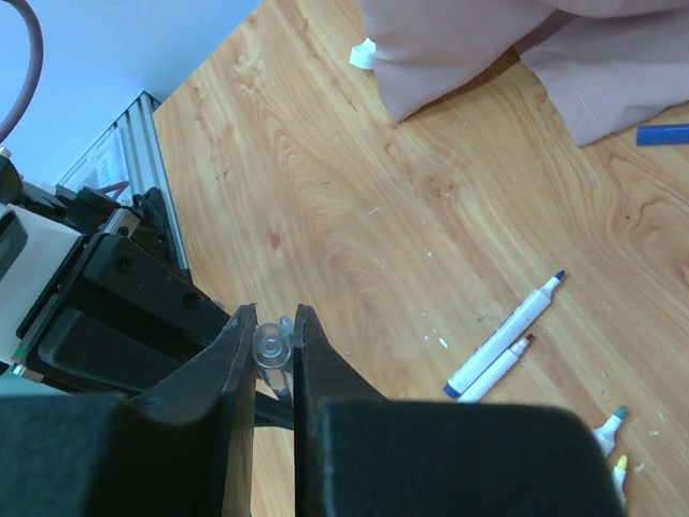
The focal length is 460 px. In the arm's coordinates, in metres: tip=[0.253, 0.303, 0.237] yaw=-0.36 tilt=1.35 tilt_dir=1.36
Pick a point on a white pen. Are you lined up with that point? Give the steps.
White pen: pixel (526, 312)
Going straight down, the gripper lands at: (463, 398)
Offset right in the image ≈ 0.052 m
Offset up in the image ≈ 0.049 m
Image right, in the arm's axes = (cos(yaw), sin(yaw)) = (cos(-0.36), sin(-0.36)) = (0.936, -0.352)
Image up, in the arm's axes = (-sin(yaw), cos(yaw)) = (0.352, 0.936)
Move = offset right × image right + offset up × image up = 0.052 × (0.936, -0.352) + 0.049 × (0.352, 0.936) = (0.066, 0.028) m
Goal = tip + move = (0.253, 0.303) + (0.066, 0.028) = (0.319, 0.331) m
Length of the move = √(0.066² + 0.028²) = 0.072 m
Lined up (within 0.02 m)? 0.072 ≥ 0.02, so no
